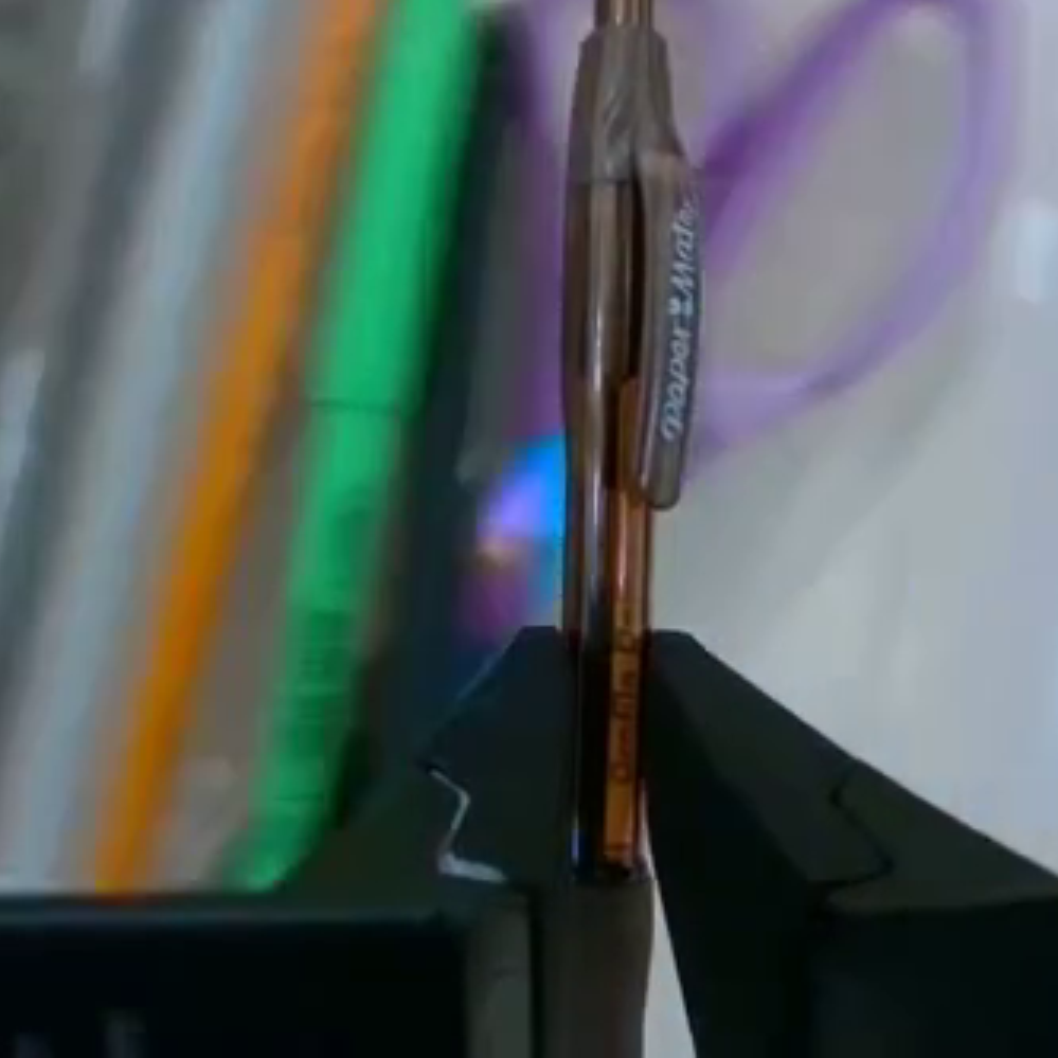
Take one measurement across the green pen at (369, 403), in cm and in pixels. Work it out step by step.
Physical size ≈ 1.4 cm
Opposite edges: (309, 392), (412, 412)
Size in the image = √((412 − 309)² + (412 − 392)²) = 105 px
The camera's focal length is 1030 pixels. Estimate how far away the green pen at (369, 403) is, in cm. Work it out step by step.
Distance = focal length × physical size / size in the image = 1030 × 1.4 / 105 = 13.7 cm
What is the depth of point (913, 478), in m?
0.181
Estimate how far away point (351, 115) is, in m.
0.142
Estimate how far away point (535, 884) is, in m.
0.058
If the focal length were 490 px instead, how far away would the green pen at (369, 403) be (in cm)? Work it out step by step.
Distance = focal length × physical size / size in the image = 490 × 1.4 / 105 = 6.5 cm
